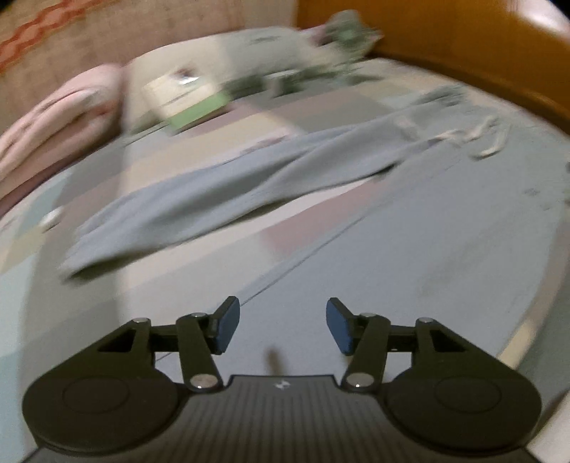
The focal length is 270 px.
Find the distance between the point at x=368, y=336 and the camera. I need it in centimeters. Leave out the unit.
8.5
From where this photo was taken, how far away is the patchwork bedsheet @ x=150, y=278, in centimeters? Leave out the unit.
28.2
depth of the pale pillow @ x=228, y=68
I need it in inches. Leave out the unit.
25.4
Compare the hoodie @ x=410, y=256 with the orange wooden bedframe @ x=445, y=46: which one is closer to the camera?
hoodie
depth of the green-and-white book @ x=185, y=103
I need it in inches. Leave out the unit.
23.8
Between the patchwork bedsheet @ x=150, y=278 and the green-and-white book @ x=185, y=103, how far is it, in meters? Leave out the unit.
0.528
